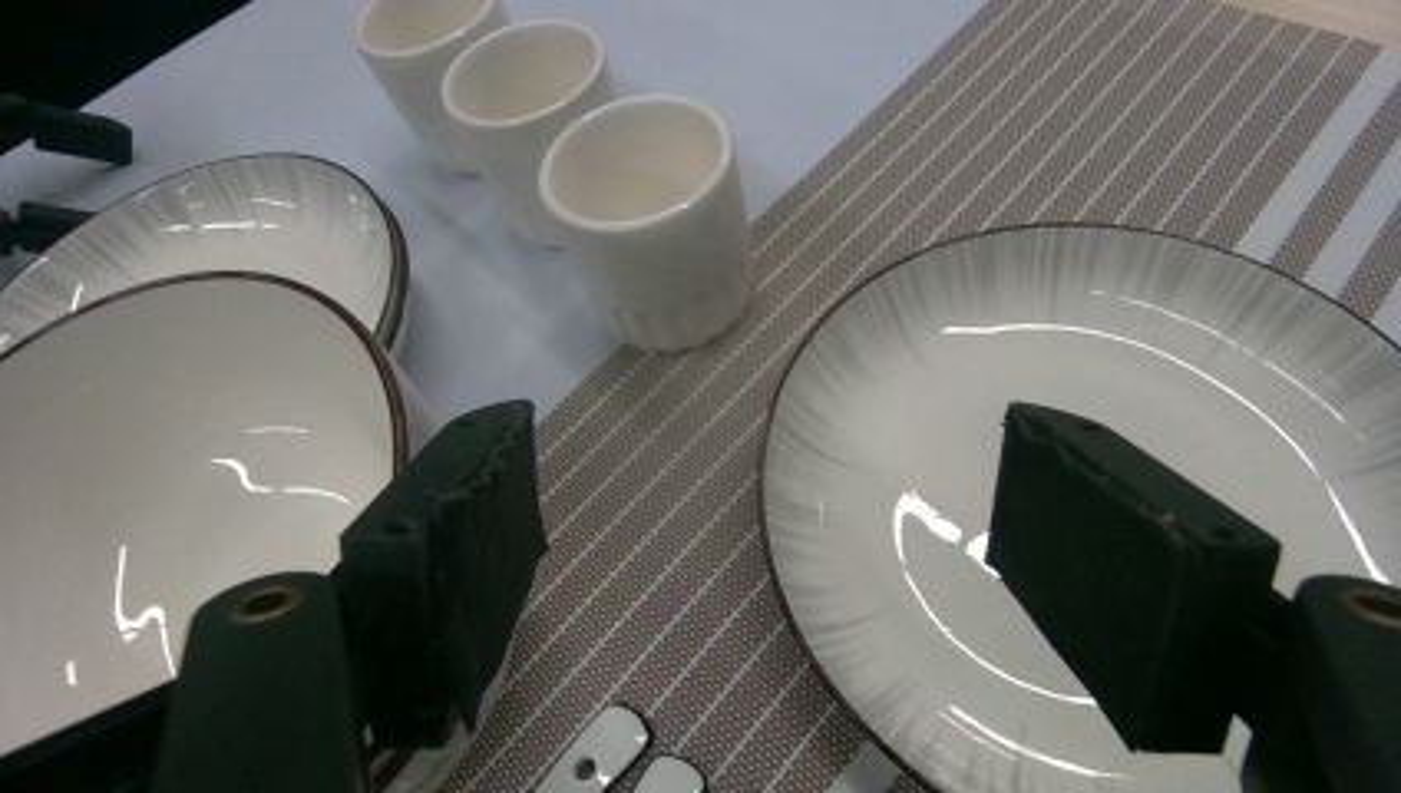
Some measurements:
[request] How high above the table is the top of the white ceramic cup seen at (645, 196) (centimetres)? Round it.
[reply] Roughly 7 cm.
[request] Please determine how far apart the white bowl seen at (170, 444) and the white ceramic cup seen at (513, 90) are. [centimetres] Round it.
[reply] Roughly 18 cm.
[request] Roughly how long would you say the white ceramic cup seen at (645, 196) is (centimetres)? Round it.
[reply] Roughly 9 cm.
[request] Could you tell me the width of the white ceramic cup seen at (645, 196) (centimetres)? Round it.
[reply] Roughly 6 cm.
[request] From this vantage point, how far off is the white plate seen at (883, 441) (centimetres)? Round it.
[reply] Roughly 23 cm.
